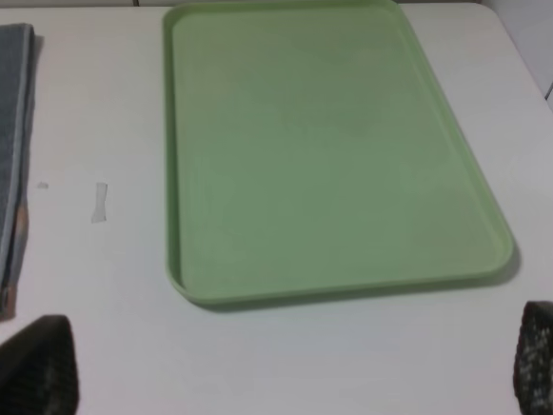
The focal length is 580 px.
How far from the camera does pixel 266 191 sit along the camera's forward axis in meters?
0.478

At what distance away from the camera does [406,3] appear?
0.662 metres

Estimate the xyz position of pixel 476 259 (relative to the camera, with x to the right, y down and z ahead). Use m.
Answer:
(0.153, 0.040, 0.446)

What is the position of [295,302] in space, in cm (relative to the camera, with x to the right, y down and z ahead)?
(1.4, 6.8, 41.8)

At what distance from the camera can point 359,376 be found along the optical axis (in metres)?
0.387

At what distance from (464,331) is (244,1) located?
1.379 ft

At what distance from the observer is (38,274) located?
1.391ft

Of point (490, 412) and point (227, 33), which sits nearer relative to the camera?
point (490, 412)

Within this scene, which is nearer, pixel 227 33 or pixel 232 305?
pixel 232 305

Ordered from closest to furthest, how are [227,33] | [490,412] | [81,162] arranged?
[490,412] → [81,162] → [227,33]

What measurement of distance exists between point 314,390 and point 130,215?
19.6cm

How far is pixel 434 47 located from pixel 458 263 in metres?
0.266

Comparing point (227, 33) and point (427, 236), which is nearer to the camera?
point (427, 236)

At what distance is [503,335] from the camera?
40.8 centimetres

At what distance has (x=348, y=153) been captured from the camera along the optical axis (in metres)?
0.507

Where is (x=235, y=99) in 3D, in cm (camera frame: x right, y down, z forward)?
(-3.8, -10.2, 54.4)

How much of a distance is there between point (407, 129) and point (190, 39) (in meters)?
0.241

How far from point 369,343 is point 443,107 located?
252 mm

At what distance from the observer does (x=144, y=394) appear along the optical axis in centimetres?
37.4

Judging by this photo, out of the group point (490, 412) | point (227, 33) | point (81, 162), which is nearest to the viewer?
point (490, 412)

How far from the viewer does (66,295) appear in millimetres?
414

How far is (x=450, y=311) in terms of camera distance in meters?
0.418

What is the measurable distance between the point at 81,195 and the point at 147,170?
0.056 metres
